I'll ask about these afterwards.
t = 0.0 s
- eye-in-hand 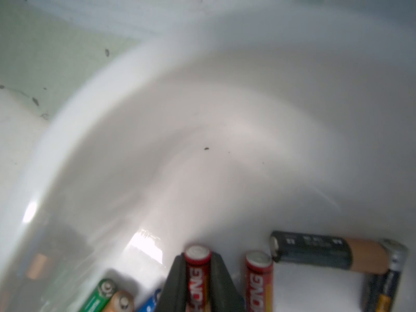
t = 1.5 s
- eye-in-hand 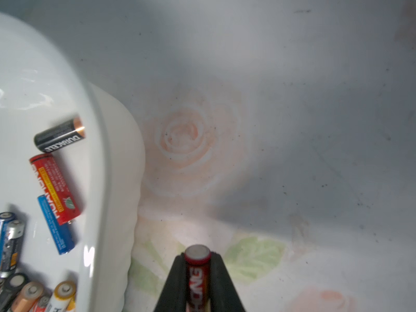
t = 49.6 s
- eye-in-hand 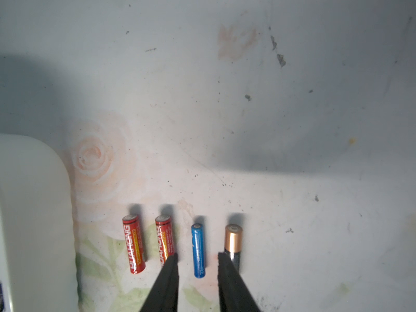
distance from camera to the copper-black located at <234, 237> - 142 millimeters.
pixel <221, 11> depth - 133 millimeters.
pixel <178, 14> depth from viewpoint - 134 millimeters.
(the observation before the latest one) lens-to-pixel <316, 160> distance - 120 millimeters.
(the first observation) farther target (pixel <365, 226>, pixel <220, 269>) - Pixel <365, 226>.
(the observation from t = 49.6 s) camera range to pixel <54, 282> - 133 millimeters.
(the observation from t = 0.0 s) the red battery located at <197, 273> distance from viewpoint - 83 millimeters.
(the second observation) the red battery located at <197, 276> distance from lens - 80 millimeters.
